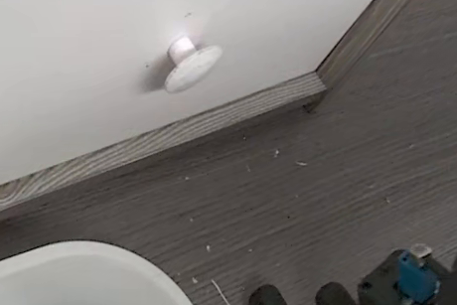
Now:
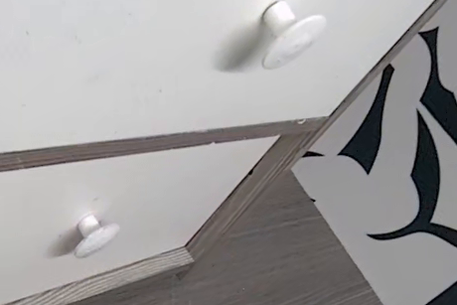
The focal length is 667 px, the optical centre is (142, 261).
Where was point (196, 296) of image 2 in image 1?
[329, 132]
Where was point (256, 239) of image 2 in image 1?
[410, 56]
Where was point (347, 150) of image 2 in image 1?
out of view
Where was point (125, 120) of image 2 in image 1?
out of view
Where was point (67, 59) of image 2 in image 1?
out of view
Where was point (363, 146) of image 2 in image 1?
out of view
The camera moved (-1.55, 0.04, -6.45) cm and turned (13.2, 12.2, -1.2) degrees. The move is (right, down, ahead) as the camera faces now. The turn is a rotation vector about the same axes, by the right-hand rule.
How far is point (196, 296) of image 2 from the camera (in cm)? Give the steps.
Same point in image 1: (329, 132)
Lens distortion: small, but non-square pixels can throw off triangulation
Depth ≈ 52.2 cm
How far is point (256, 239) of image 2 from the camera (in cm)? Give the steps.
Same point in image 1: (410, 56)
Lens distortion: small, but non-square pixels can throw off triangulation
Depth ≈ 61.6 cm
